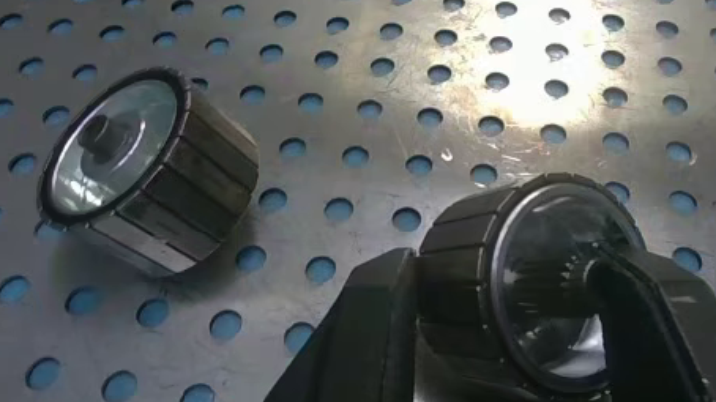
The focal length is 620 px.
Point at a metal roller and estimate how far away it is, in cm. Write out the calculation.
Pixel: (150, 174)
Edges: (95, 243), (212, 106)
Apparent span = √((212 - 95)² + (243 - 106)²) = 180 px
Real span ≈ 3.2 cm
Depth = focal length · real span / apparent span = 620 · 3.2 / 180 = 11.0 cm
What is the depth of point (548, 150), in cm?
14.5
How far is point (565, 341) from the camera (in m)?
0.11
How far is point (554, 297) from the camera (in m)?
0.11
